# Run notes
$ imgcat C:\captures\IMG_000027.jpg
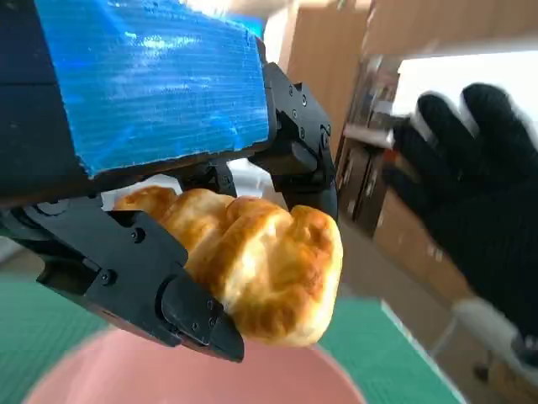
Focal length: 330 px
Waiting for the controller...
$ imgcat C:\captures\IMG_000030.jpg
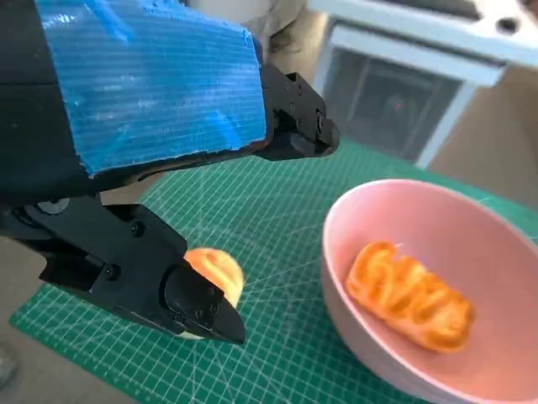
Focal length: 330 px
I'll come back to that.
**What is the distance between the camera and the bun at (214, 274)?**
10.7 inches

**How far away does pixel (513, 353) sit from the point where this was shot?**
10.0 inches

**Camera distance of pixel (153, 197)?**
14.6 inches

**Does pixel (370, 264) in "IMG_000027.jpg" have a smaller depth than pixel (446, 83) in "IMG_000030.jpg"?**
no

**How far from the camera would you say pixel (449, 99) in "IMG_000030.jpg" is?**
46.5 inches

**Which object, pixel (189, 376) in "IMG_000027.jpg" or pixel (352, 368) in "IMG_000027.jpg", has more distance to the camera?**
pixel (352, 368) in "IMG_000027.jpg"

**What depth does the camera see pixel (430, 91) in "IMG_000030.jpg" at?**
46.2 inches

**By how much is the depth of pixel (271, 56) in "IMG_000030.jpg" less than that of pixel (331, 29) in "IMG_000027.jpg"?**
56.3 inches

